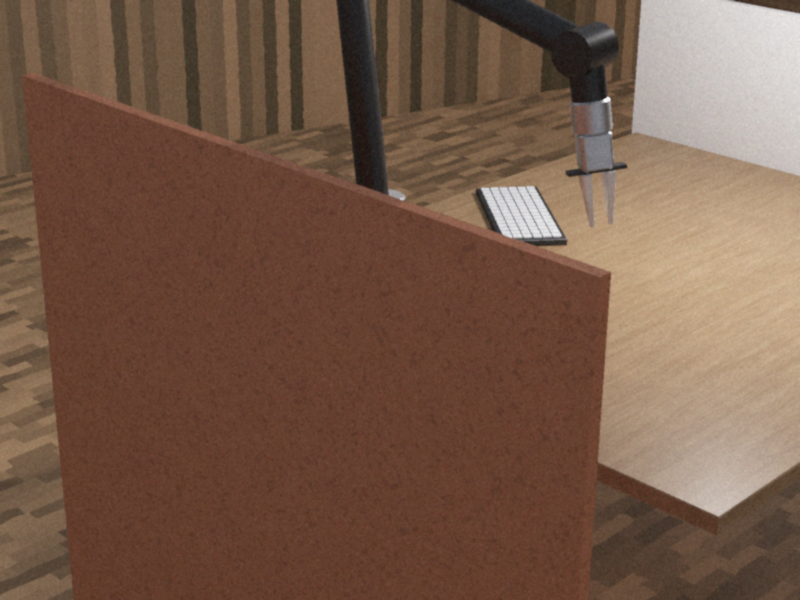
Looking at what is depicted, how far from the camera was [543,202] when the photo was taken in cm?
301.3

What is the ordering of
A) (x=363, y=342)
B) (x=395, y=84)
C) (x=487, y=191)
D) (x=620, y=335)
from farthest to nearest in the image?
(x=395, y=84) → (x=487, y=191) → (x=620, y=335) → (x=363, y=342)

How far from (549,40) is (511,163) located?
3.25 m

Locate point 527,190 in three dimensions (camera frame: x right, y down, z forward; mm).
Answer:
(265, -227, 3077)

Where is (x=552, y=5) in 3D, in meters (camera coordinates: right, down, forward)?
(0.622, -1.201, 6.044)

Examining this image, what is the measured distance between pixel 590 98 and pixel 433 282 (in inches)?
18.40

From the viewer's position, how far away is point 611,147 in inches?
82.38

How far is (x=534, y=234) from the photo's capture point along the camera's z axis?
9.319 feet

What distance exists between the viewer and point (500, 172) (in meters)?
5.23

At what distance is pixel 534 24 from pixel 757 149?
1339 mm

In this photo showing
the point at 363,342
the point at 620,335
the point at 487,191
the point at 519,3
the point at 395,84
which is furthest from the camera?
the point at 395,84

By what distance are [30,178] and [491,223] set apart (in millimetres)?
2674

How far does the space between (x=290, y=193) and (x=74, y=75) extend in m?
3.46

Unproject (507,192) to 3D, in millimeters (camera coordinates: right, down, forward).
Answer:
(222, -222, 3057)

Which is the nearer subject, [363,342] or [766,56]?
[363,342]

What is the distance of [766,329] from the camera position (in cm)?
249.3

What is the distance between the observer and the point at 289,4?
545.8 cm

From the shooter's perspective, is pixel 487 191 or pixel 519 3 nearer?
pixel 519 3

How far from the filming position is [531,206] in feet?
9.78

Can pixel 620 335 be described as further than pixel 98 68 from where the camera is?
No

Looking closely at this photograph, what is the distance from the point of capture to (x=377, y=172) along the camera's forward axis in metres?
2.37

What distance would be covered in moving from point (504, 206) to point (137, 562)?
3.410ft

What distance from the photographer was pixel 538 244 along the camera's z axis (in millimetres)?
2827
